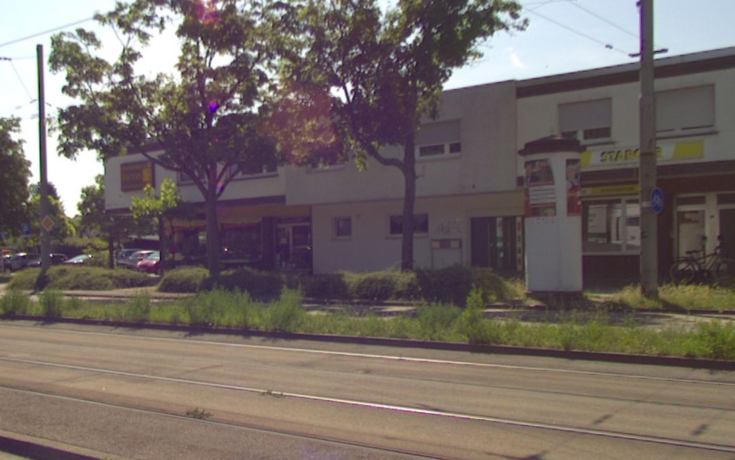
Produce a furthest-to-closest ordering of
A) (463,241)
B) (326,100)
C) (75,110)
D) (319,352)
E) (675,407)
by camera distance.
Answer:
(463,241) > (75,110) > (326,100) > (319,352) > (675,407)

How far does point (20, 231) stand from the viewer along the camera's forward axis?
44.9 m

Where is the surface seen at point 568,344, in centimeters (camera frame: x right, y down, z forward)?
(253, 146, 1092)

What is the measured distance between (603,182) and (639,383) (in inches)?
864

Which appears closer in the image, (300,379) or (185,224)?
(300,379)

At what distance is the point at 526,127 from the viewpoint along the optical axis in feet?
96.3

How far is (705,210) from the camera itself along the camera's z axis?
2921 cm

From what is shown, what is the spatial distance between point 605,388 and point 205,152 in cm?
1994

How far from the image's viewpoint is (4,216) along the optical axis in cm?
4632

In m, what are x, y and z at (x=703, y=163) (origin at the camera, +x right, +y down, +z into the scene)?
(9.95, -1.94, 26.61)

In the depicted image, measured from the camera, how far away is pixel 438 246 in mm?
32808

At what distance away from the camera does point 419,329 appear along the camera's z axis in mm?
12626

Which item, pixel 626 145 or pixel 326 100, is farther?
pixel 626 145

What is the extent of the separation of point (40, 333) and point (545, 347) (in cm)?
930

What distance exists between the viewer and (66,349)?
12052 millimetres

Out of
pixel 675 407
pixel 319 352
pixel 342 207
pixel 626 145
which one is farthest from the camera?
pixel 342 207

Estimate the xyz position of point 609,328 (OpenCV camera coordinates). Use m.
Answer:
(3.25, 1.34, 11.72)

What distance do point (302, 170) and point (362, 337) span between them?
874 inches

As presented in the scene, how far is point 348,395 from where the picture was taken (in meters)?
8.15

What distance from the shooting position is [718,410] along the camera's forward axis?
7.65m

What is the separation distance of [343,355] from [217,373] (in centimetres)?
238

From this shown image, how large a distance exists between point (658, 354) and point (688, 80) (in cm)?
1856

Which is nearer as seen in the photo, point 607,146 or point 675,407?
point 675,407
